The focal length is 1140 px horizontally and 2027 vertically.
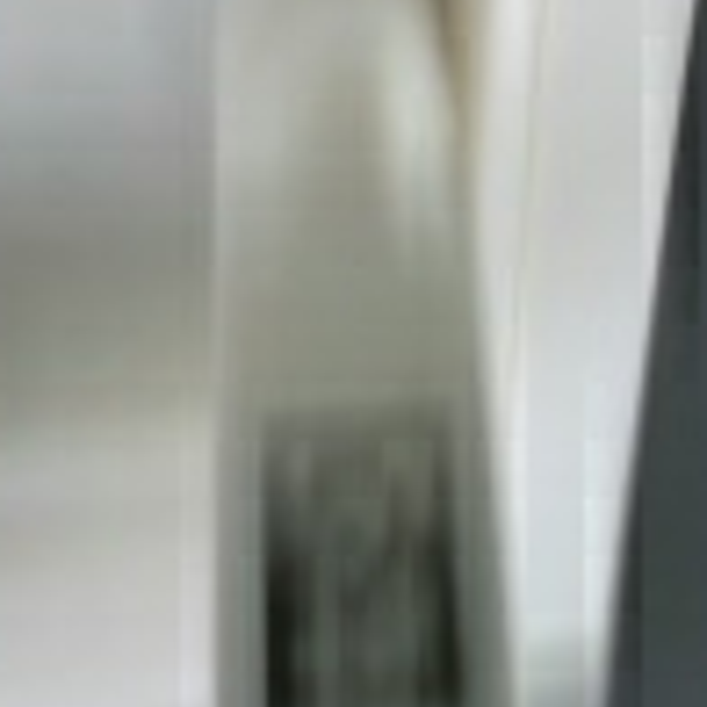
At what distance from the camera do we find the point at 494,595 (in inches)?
4.25

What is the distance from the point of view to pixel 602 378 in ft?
0.568

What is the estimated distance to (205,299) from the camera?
17.9 cm

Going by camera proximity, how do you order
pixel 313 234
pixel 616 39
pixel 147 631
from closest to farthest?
pixel 313 234 < pixel 616 39 < pixel 147 631

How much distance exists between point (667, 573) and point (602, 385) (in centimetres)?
6.8

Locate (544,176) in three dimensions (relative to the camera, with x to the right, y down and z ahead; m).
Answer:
(0.027, -0.014, 0.158)

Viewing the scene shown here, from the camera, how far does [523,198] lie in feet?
0.521

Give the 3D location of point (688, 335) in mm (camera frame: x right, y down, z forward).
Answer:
(62, -2, 210)

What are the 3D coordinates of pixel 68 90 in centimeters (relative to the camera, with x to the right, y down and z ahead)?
(-4.3, -2.2, 17.2)

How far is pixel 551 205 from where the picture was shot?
0.526ft

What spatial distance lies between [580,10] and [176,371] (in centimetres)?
6.4

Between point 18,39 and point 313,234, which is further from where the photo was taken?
point 18,39

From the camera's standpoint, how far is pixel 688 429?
21.9 centimetres

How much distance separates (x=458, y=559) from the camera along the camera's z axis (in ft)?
0.356

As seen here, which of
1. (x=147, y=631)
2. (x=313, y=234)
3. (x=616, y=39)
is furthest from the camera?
(x=147, y=631)

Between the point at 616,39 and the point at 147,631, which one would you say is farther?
the point at 147,631

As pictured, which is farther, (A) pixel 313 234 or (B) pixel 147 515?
(B) pixel 147 515

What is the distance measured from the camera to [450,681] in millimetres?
103

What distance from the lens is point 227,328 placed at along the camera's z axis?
0.125m

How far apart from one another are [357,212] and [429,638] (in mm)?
34

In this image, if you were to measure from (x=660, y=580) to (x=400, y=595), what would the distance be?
13.9 centimetres

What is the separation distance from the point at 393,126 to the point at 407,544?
0.125 feet

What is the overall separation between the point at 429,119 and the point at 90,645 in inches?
2.85
